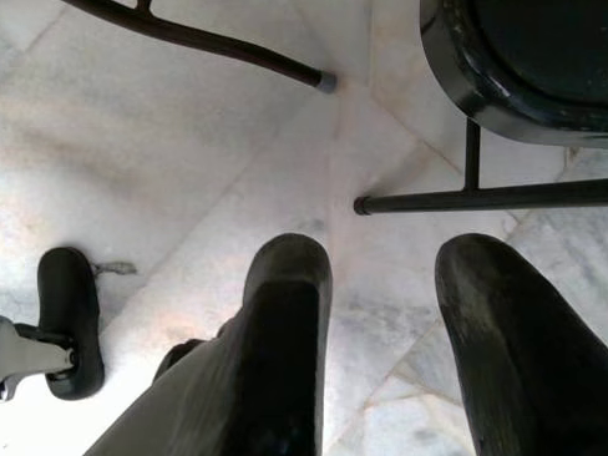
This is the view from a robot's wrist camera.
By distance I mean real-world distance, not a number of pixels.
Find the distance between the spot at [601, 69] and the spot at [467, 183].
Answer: 10.2 inches.
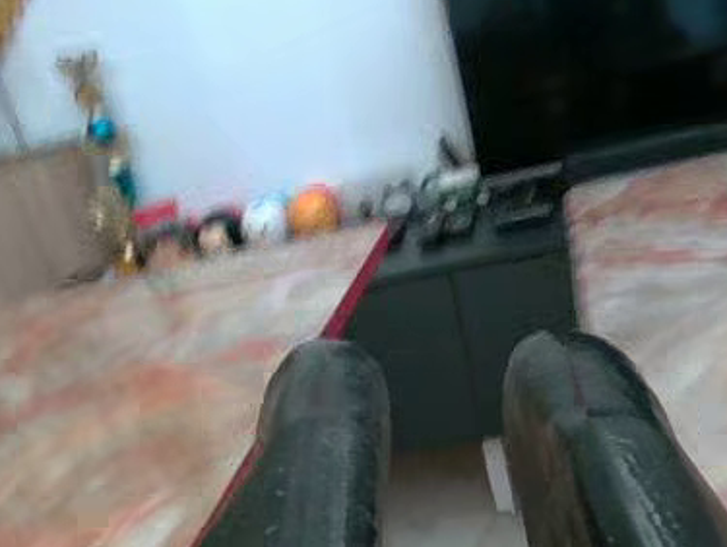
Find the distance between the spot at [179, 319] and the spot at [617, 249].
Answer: 16.7 inches.
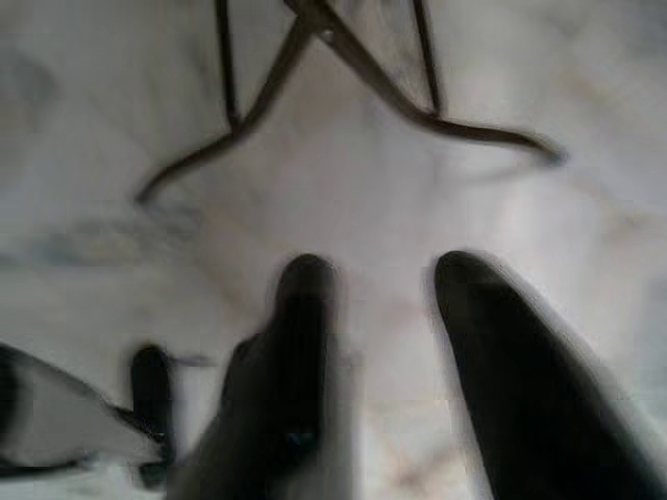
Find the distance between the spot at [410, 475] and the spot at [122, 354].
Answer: 17.8 inches.
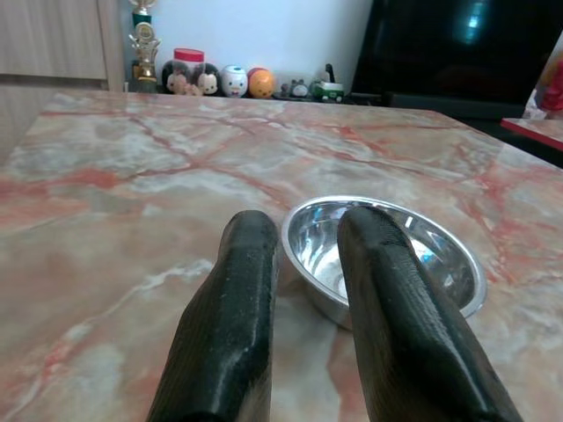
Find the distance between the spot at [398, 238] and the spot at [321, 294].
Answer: 6.5 inches.
